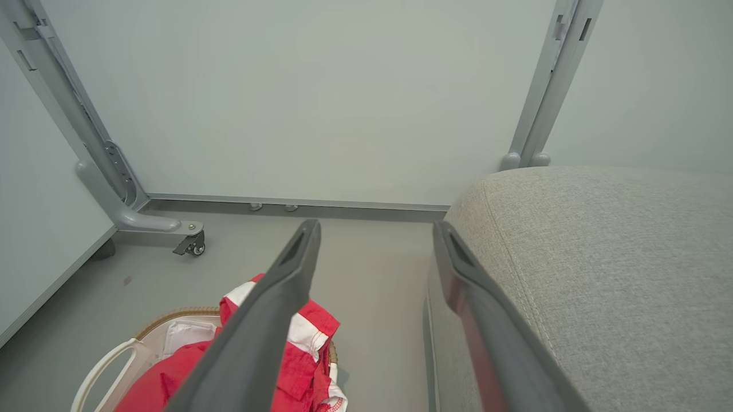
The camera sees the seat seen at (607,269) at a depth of 23 centimeters.
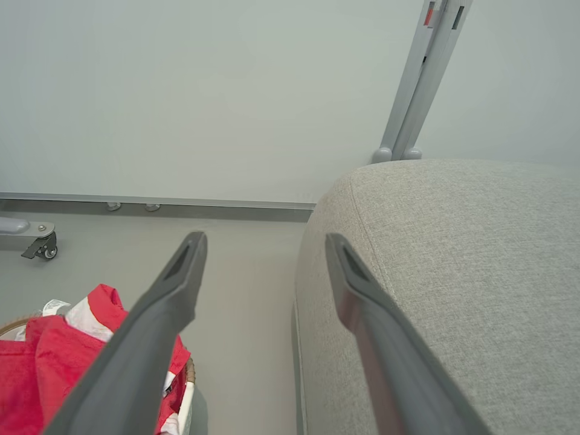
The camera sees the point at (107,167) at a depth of 65 centimeters.
